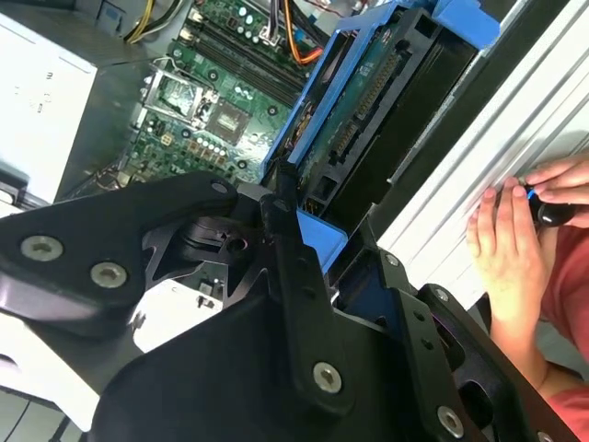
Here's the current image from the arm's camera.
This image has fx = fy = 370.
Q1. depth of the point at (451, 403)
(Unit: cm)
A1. Maybe 7.1 cm.

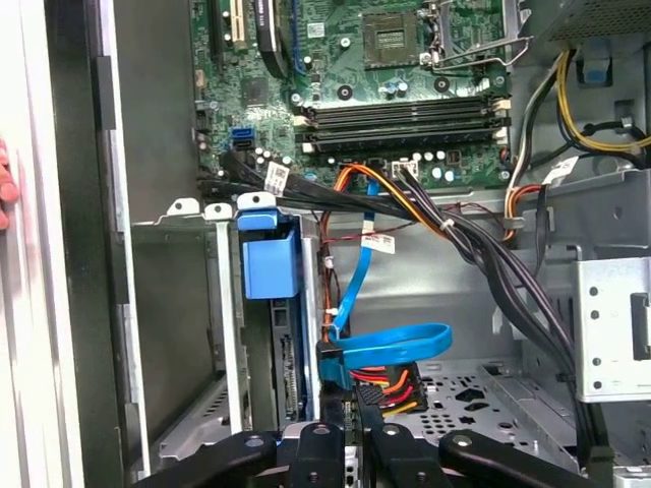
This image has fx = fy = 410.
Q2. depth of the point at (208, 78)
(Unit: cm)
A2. Maybe 32.3 cm.

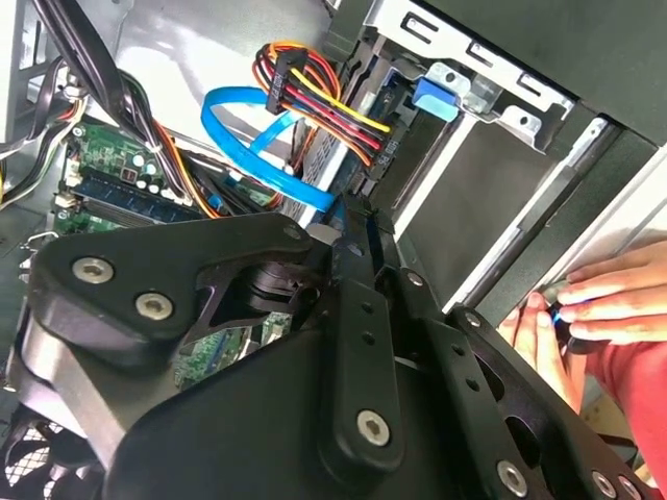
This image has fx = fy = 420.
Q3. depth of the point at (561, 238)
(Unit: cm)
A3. Maybe 17.3 cm.

